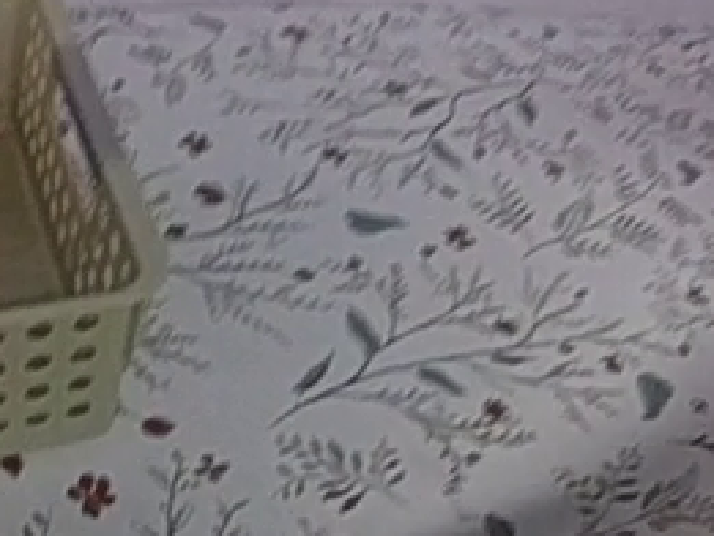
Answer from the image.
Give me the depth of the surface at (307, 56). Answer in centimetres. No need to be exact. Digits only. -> 56
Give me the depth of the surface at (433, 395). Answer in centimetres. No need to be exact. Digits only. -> 39
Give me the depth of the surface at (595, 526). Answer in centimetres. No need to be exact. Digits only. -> 36
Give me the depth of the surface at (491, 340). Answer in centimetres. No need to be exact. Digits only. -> 42
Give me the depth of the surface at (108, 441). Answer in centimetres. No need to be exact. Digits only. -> 33
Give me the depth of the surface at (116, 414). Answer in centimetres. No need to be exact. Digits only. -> 32
